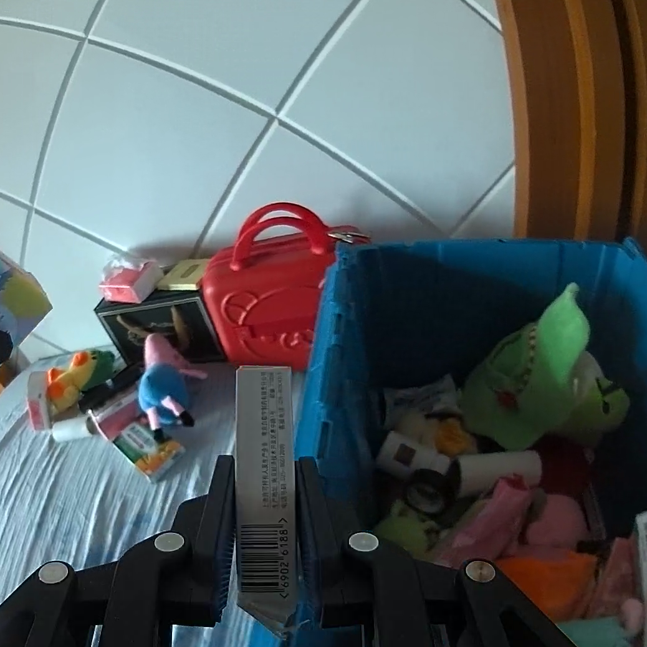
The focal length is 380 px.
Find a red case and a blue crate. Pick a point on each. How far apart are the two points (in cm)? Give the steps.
Red case: pixel (261, 289), depth ≈ 60.0 cm
Blue crate: pixel (406, 315), depth ≈ 49.7 cm
Offset in the image plane ≈ 20.6 cm
Depth offset = 60.0 - 49.7 = 10.3 cm
Distance = sqrt(offset in the image plane^2 + depth offset^2) = sqrt(20.6^2 + 10.3^2) = 23.0 cm
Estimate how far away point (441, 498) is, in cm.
35.1
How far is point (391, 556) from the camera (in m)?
0.072
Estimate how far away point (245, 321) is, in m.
0.635
